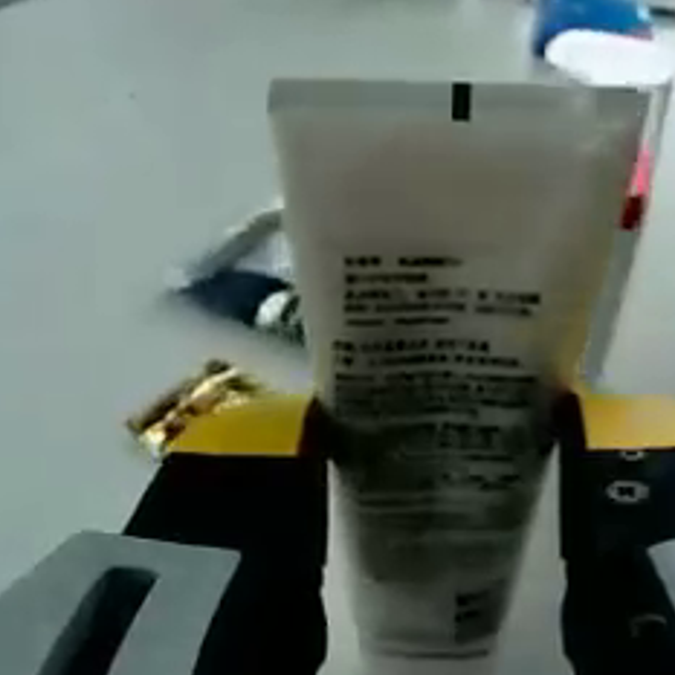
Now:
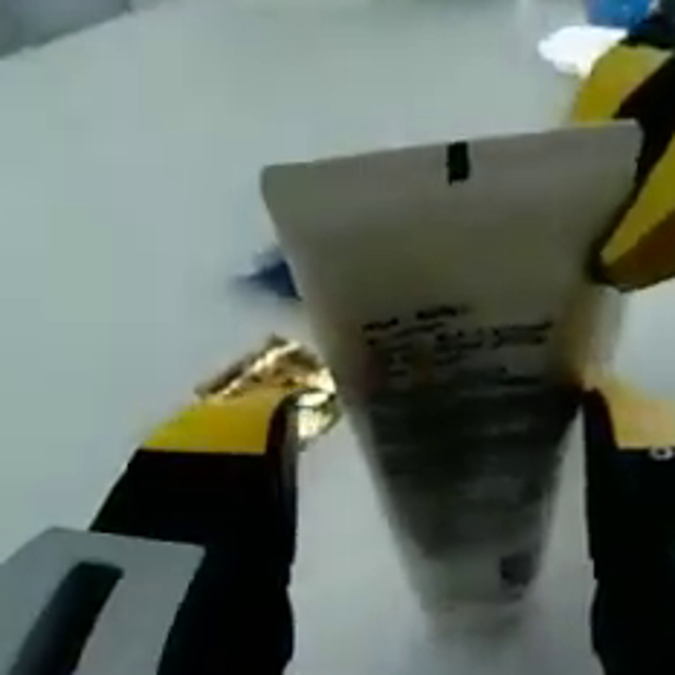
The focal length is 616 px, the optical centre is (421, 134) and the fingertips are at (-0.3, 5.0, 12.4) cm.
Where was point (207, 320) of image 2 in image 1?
[140, 339]
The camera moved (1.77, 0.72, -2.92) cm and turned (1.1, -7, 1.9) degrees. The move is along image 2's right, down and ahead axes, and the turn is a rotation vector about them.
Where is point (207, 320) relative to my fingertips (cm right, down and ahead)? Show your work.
Match in image 1: (140, 339)
Lens distortion: too large to triangulate
Estimated depth ≈ 32.5 cm
Right of the camera ≈ -12.2 cm
Down from the camera ≈ 10.6 cm
From the fingertips = (right, down, depth) − fingertips = (-12.2, 10.6, 32.5) − (-0.3, 5.0, 12.4) = (-11.9, 5.6, 20.1) cm
If I closed now, would that point be between the fingertips? no
